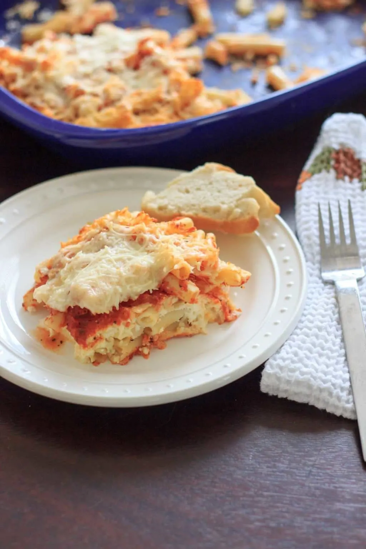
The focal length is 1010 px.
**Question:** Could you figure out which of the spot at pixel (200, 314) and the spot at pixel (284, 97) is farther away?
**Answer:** the spot at pixel (284, 97)

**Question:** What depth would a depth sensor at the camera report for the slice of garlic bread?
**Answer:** 65.8 centimeters

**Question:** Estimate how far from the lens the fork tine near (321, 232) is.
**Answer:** 65.3 centimeters

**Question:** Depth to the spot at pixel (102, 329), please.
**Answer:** 56.7 centimeters

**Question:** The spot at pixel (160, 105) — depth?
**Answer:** 74.8 centimeters

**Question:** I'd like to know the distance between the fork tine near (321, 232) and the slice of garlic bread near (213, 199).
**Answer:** 7.3 centimeters

